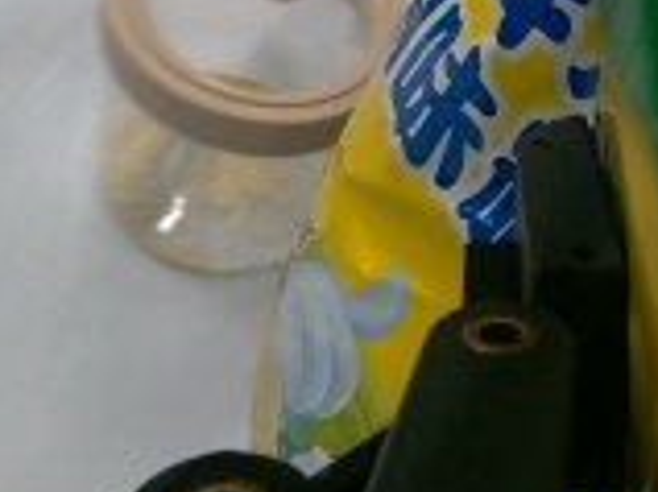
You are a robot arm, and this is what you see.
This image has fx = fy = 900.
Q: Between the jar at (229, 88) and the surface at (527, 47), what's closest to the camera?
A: That would be the surface at (527, 47).
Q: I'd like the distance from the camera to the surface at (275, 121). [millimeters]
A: Close to 225 mm.
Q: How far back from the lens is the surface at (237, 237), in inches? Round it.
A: Somewhere near 11 in.
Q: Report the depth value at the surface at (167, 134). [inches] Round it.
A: The surface at (167, 134) sits about 9 in away.
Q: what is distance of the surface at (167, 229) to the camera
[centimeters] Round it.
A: Roughly 30 cm from the viewpoint.
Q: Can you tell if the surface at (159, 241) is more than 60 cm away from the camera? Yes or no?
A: No.
